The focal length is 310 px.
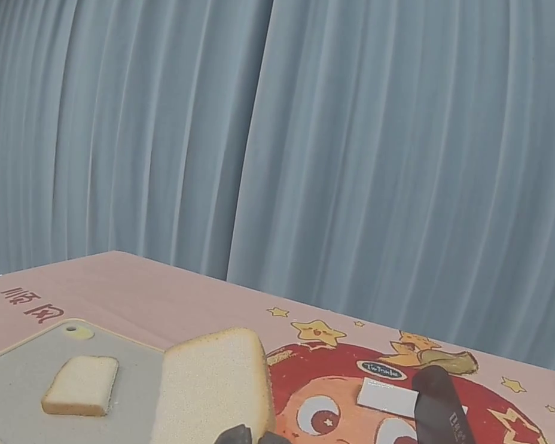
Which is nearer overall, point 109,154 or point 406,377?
point 406,377

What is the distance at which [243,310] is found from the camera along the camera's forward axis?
48.0cm

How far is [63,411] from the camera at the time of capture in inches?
7.36

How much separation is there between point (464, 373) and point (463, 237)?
0.62 metres

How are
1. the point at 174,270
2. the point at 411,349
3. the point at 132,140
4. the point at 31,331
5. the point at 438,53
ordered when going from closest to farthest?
the point at 31,331
the point at 411,349
the point at 174,270
the point at 438,53
the point at 132,140

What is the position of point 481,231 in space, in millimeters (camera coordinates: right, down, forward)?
(623, 12, 865)

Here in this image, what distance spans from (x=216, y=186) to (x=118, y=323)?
804mm

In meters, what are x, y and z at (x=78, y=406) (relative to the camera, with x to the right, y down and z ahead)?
(-0.161, 0.144, 0.192)

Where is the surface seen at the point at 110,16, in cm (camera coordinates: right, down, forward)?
(-78.7, -104.5, 129.3)

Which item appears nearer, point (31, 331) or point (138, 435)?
point (138, 435)

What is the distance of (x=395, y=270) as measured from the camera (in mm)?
970

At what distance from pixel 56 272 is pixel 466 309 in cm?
110.0

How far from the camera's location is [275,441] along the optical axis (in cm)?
7.1

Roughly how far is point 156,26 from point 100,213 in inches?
36.49

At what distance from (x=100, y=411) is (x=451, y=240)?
984mm

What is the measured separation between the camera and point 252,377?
100mm

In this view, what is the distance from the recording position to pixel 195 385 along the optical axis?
0.10 m

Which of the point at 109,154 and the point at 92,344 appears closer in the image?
the point at 92,344

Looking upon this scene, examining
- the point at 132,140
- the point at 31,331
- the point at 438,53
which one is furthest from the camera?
the point at 132,140

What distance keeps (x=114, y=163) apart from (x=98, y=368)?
1322mm

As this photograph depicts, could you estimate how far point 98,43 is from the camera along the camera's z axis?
1.37 meters

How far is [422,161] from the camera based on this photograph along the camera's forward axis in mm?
928

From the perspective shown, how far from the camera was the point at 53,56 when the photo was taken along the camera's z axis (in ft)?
4.88
